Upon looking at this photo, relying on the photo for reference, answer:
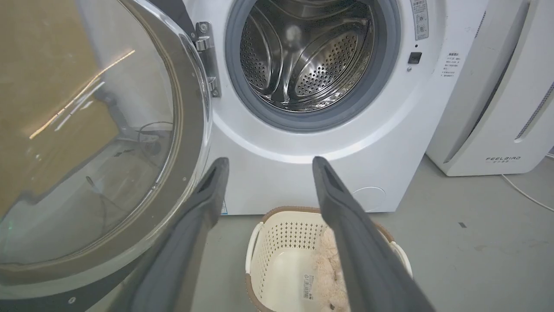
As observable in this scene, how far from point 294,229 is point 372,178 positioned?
0.822 ft

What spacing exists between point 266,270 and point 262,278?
0.117 feet

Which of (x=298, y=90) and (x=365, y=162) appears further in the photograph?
(x=298, y=90)

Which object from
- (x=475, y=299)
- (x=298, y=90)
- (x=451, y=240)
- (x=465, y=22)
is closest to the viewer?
(x=465, y=22)

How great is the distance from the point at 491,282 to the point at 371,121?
519 mm

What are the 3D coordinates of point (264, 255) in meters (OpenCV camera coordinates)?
(-0.022, 0.254, 0.513)

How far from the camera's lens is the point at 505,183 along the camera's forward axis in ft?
2.518

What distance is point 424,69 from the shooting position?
1.374 feet

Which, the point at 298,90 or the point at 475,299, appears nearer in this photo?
the point at 475,299

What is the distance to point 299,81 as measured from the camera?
808 millimetres

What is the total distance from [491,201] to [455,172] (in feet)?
0.479

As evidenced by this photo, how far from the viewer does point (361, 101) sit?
0.466 m

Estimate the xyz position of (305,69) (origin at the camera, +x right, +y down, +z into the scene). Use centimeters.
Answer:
(11.8, -30.0, 78.3)

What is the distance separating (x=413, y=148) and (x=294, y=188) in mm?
317

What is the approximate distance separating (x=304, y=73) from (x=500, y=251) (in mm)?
819

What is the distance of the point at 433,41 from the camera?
388mm

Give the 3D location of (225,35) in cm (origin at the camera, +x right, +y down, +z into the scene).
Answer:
(-9.1, -21.7, 39.5)

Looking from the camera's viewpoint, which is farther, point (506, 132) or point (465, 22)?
point (506, 132)

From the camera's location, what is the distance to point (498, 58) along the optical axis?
1.862 ft

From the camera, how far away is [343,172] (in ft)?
1.815

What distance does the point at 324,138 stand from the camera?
1.695 ft

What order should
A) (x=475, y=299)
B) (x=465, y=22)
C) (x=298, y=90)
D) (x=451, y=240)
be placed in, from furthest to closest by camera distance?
1. (x=298, y=90)
2. (x=451, y=240)
3. (x=475, y=299)
4. (x=465, y=22)

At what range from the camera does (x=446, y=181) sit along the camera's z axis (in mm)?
795
